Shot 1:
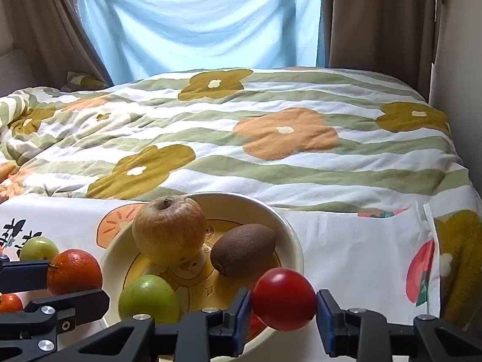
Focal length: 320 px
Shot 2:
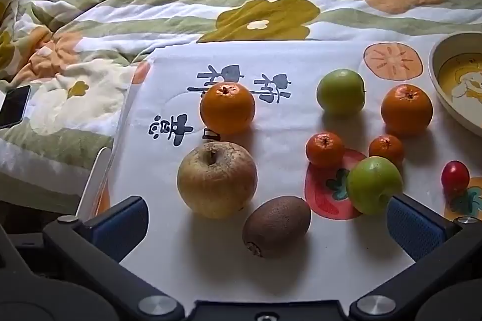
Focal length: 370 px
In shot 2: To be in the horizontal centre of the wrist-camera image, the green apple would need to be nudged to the left.
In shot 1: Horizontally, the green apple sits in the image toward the left.
